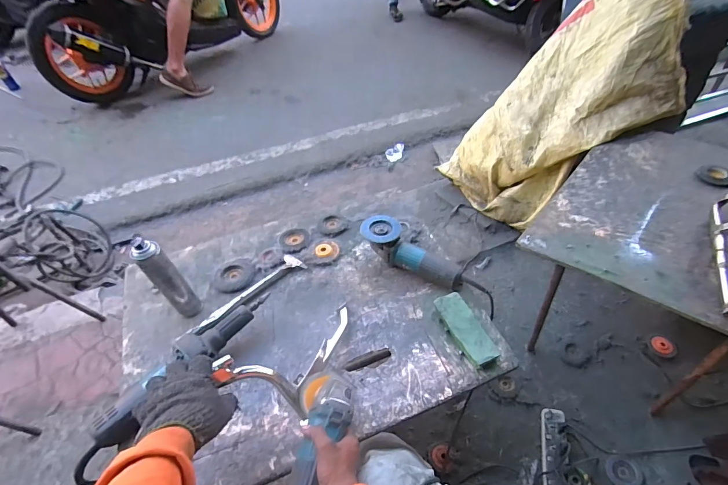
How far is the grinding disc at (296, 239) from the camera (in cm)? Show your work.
Endpoints: (279, 240), (309, 240)
True span ≈ 8.0 cm
Span in the image = 309 - 279 = 30 px
Focal length ≈ 370 px
Depth = focal length × true span / span in the image = 370 × 8.0 / 30 = 98.7 cm
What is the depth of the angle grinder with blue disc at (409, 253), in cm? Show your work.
Endpoints: (364, 220), (456, 290)
True span ≈ 28.1 cm
Span in the image = √((456 - 364)² + (290 - 220)²) = 116 px
Depth = focal length × true span / span in the image = 370 × 28.1 / 116 = 89.6 cm
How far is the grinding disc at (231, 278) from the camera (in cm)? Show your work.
Endpoints: (214, 276), (254, 276)
True span ≈ 9.8 cm
Span in the image = 254 - 214 = 40 px
Depth = focal length × true span / span in the image = 370 × 9.8 / 40 = 90.7 cm
